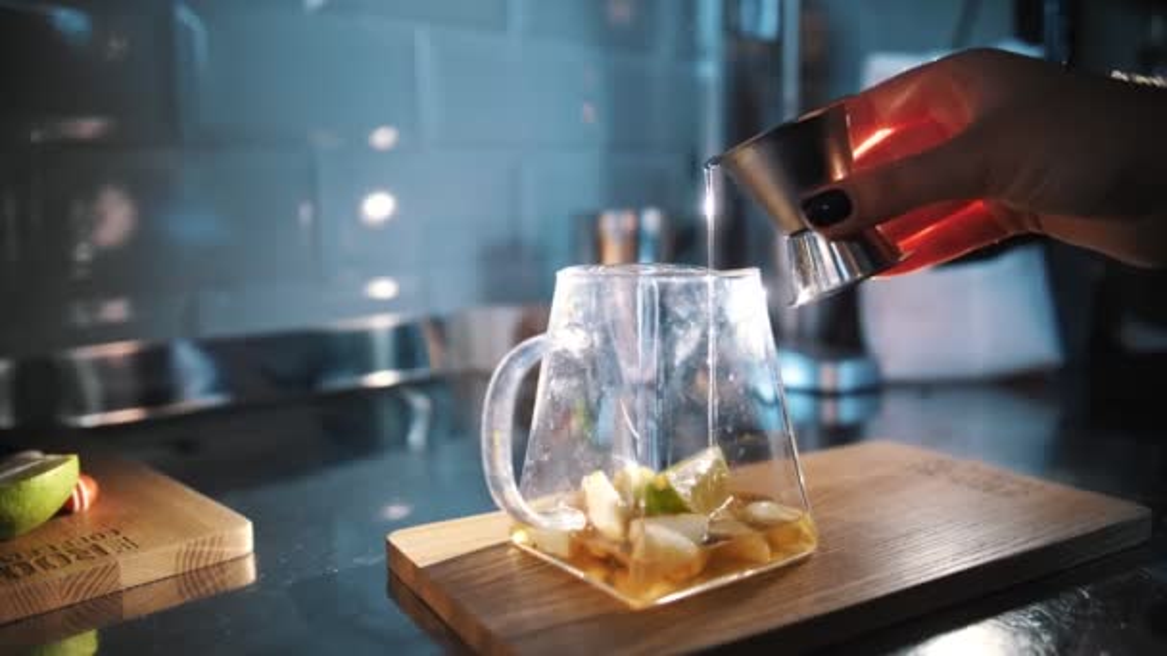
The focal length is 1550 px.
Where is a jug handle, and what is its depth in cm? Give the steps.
Pixel: (503, 440)
Edge pixels: (503, 357), (526, 524)
Size in pixels = sqrt((526 - 503)**2 + (524 - 357)**2) = 169 px
Physical size ~ 6.2 cm
Distance = focal length * physical size / size in pixels = 1550 * 6.2 / 169 = 56.9 cm
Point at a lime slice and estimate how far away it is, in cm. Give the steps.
Pixel: (690, 486)
Edge pixels: (645, 505), (728, 468)
Size in pixels = sqrt((728 - 645)**2 + (505 - 468)**2) = 91 px
Physical size ~ 3.4 cm
Distance = focal length * physical size / size in pixels = 1550 * 3.4 / 91 = 57.9 cm
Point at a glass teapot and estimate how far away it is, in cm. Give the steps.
Pixel: (651, 434)
Edge pixels: (617, 265), (686, 595)
Size in pixels = sqrt((686 - 617)**2 + (595 - 265)**2) = 337 px
Physical size ~ 13.1 cm
Distance = focal length * physical size / size in pixels = 1550 * 13.1 / 337 = 60.3 cm
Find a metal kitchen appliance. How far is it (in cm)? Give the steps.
Pixel: (785, 190)
Edge pixels: (776, 127), (843, 288)
Size in pixels = sqrt((843 - 776)**2 + (288 - 127)**2) = 174 px
Physical size ~ 6.6 cm
Distance = focal length * physical size / size in pixels = 1550 * 6.6 / 174 = 58.8 cm
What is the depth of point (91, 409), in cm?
89.3
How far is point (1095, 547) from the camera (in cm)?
63.0
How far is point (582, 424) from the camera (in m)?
0.607
